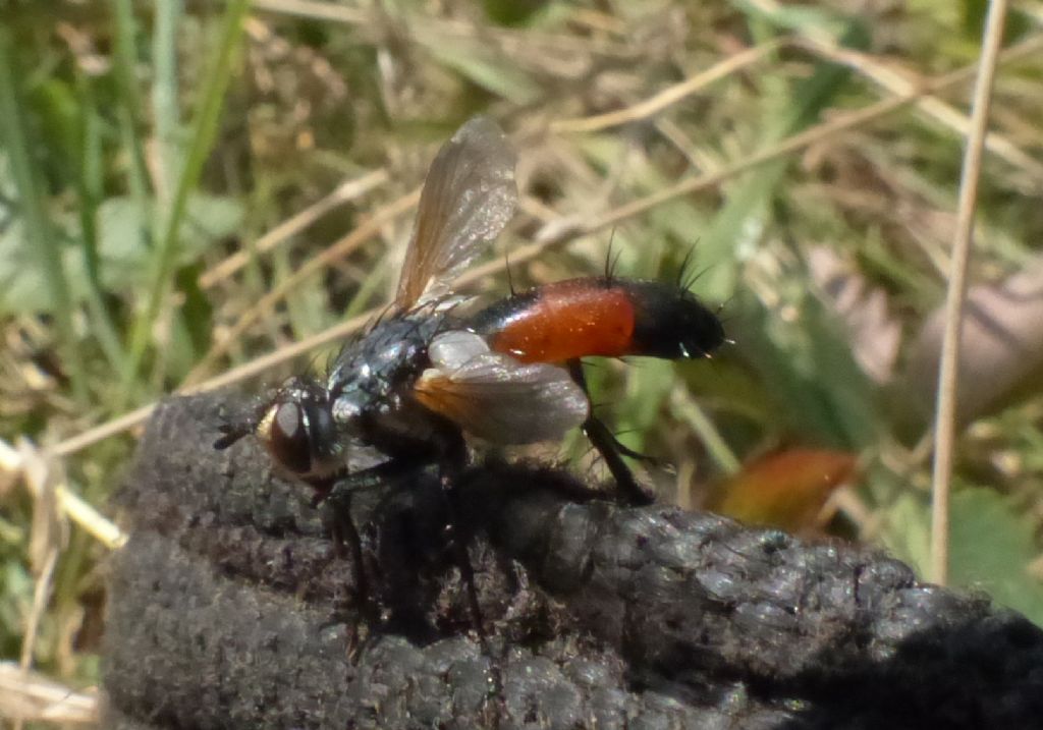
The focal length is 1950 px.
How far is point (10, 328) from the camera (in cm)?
5.5
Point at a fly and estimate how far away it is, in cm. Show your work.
Pixel: (470, 350)
Edge pixels: (219, 446), (682, 288)
Size in pixels = sqrt((682 - 219)^2 + (446 - 288)^2) = 489 px
Physical size ≈ 1.0 cm
Depth = focal length * physical size / size in pixels = 1950 * 1.0 / 489 = 4.0 cm
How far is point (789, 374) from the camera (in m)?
0.052
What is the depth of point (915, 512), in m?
0.049
